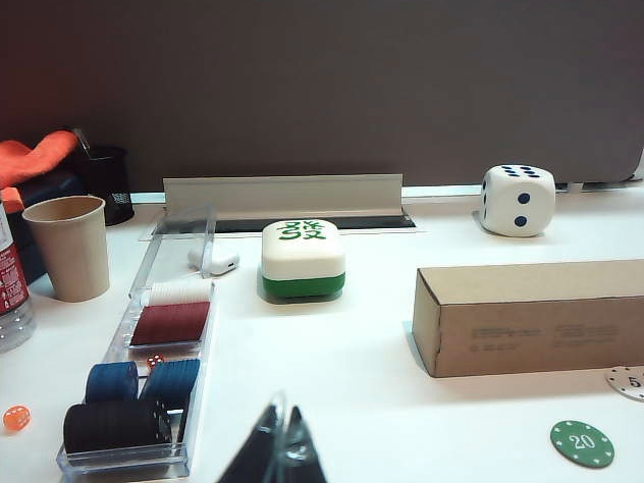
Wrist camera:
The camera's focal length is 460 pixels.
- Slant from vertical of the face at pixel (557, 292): 89 deg
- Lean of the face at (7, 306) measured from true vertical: 3 deg
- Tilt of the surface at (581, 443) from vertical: 90 deg
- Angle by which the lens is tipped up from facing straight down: 66 deg
